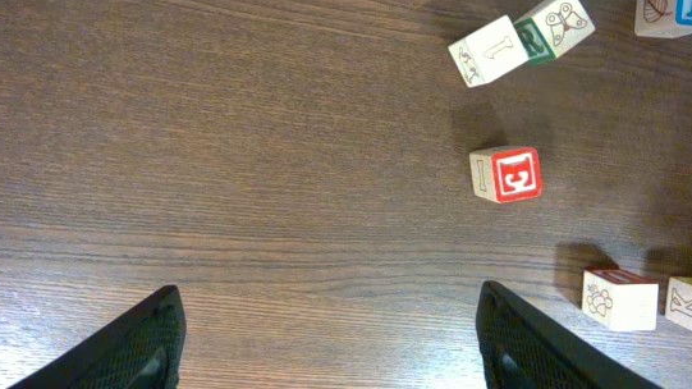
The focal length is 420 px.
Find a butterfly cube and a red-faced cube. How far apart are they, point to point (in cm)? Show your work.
Butterfly cube: pixel (621, 293), depth ≈ 26.4 cm
Red-faced cube: pixel (507, 182), depth ≈ 25.0 cm
Gap in the image plane ≈ 10.8 cm
Depth gap = 26.4 − 25.0 = 1.4 cm
Total distance = √(gap in the image plane² + depth gap²) = √(10.8² + 1.4²) = 10.9 cm
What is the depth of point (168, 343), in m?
0.09
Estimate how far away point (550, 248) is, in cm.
28.9
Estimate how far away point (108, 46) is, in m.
0.25
